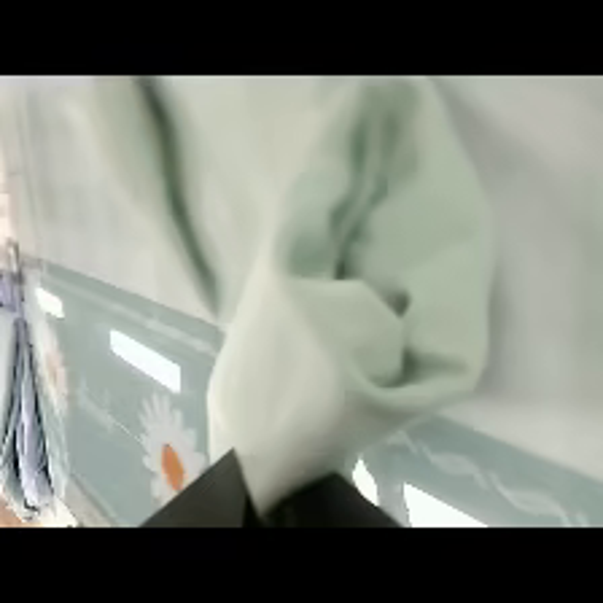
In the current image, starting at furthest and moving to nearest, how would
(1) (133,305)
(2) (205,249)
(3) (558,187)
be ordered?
(1) (133,305)
(2) (205,249)
(3) (558,187)

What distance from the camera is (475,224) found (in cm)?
21.4

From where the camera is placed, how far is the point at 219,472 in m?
0.16

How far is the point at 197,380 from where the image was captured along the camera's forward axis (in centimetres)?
42.6

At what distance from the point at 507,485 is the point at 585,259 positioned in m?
0.09

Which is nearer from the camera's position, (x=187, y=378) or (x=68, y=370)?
(x=187, y=378)

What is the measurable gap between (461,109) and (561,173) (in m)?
0.04

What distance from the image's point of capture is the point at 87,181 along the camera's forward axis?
524 millimetres

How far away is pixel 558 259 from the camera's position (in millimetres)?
195

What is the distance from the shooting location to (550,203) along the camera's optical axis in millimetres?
192

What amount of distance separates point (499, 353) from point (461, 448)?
4.5cm

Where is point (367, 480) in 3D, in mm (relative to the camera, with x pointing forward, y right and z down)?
(294, 50, 69)

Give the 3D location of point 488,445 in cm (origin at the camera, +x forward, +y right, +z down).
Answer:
(23.3, 8.6, 4.2)

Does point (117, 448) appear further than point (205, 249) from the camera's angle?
Yes

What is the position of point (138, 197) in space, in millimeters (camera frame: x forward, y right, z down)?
(439, -88, -98)

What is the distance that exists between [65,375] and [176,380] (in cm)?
30.6

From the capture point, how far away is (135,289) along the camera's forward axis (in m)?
0.48

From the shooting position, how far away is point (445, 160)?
0.718 ft

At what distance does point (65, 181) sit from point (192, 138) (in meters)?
0.26

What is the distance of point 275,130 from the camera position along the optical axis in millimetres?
290

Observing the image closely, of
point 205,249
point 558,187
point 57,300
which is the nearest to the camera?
point 558,187

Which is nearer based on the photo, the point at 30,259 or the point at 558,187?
the point at 558,187

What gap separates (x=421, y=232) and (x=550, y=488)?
10.2 centimetres
